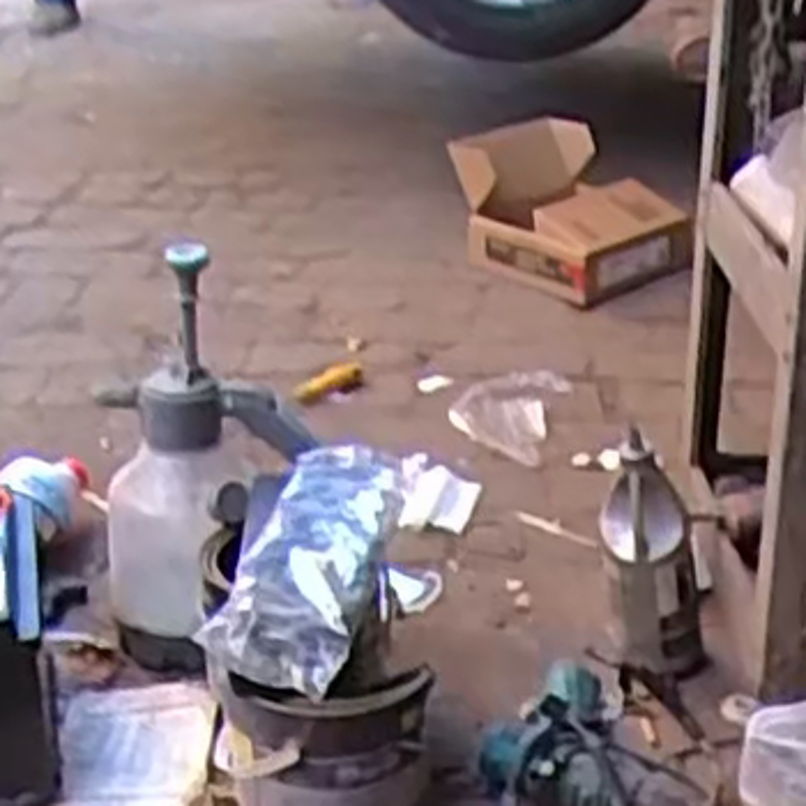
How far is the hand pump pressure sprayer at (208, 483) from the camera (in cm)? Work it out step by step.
Opposite edges: (189, 242), (151, 670)
True size ≈ 38.1 cm
Size in the image = sqrt((189 - 151)^2 + (670 - 242)^2) = 430 px
Focal length ≈ 1460 px
Depth = focal length * true size / size in the image = 1460 * 38.1 / 430 = 129.4 cm
